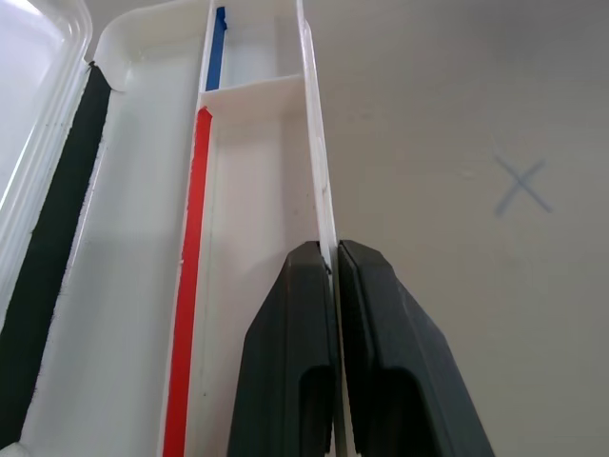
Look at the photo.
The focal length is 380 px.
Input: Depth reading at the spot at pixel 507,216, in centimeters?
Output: 12.8 cm
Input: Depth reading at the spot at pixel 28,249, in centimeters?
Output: 11.7 cm
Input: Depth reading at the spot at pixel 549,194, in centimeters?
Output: 13.1 cm
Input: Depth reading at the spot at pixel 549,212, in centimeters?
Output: 12.7 cm
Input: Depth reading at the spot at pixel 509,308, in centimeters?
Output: 11.1 cm
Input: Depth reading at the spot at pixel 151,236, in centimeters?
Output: 12.8 cm
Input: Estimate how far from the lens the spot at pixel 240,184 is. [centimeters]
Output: 12.9 cm
